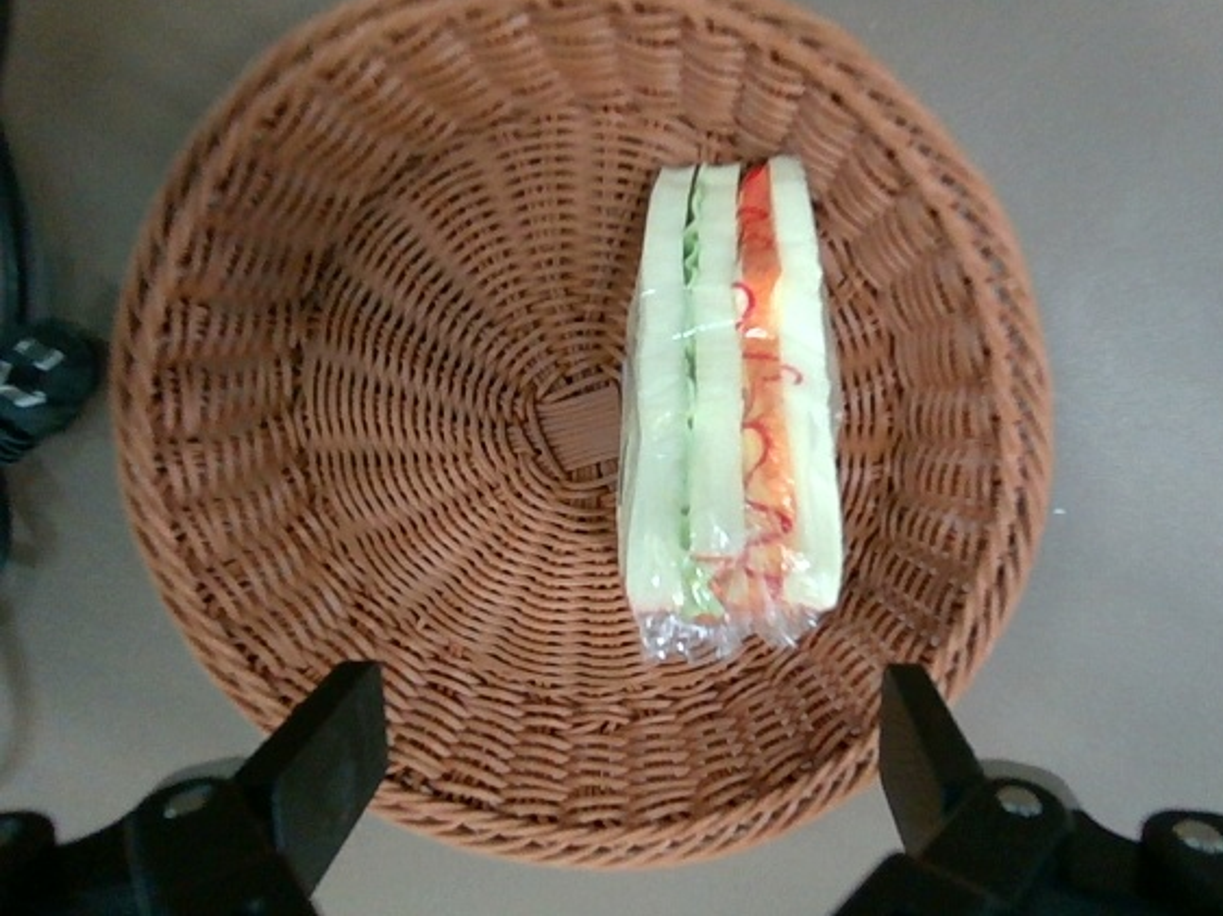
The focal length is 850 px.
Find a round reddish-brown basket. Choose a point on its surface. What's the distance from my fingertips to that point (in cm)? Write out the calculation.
Where the fingertips would meet: pixel (639, 675), depth ≈ 16.3 cm
Round reddish-brown basket: pixel (371, 351), depth ≈ 30.0 cm
Forward = object depth - fingertip depth = 30.0 - 16.3 = 13.7 cm
Right of the fingertips ≈ -10.6 cm
Down from the fingertips ≈ -7.2 cm
Distance = √(forward² + right² + down²) = √(13.7² + (-10.6)² + (-7.2)²) = 18.8 cm
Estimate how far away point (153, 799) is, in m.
0.103
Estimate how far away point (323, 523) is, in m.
0.315
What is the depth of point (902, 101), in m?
0.237
